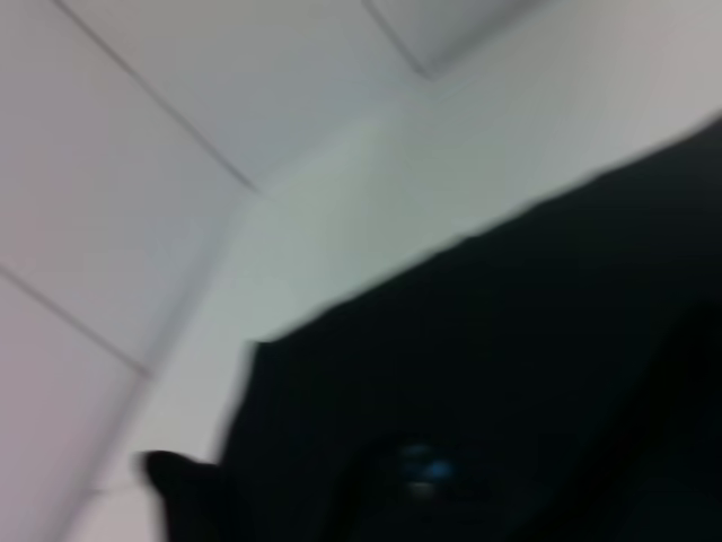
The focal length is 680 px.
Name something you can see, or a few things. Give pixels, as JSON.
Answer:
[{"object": "shirt", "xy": [508, 374]}, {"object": "label", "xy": [423, 465]}]

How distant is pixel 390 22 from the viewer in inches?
24.75

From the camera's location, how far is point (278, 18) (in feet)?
2.12

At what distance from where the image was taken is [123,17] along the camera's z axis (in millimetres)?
674

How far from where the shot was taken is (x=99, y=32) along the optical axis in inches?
27.09

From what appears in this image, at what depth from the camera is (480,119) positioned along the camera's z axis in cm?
53.0
